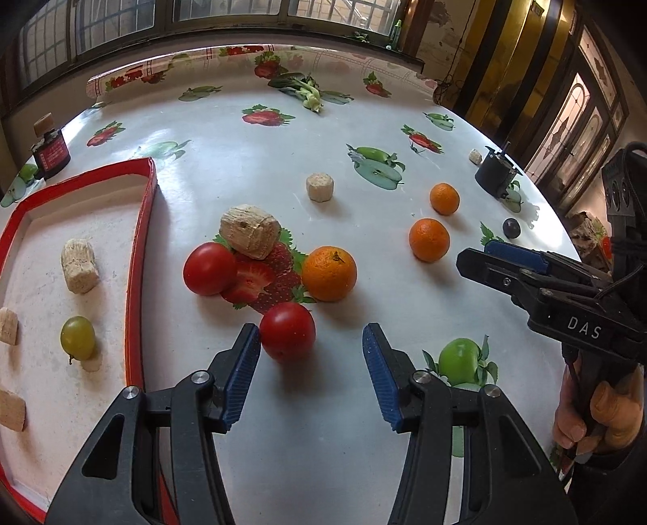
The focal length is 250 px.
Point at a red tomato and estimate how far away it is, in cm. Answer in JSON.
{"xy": [287, 331], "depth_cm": 12.0}
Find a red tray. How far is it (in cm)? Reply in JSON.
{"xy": [140, 259], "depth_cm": 13.8}
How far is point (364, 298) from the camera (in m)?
0.17
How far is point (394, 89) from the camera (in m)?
0.51
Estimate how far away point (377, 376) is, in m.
0.09
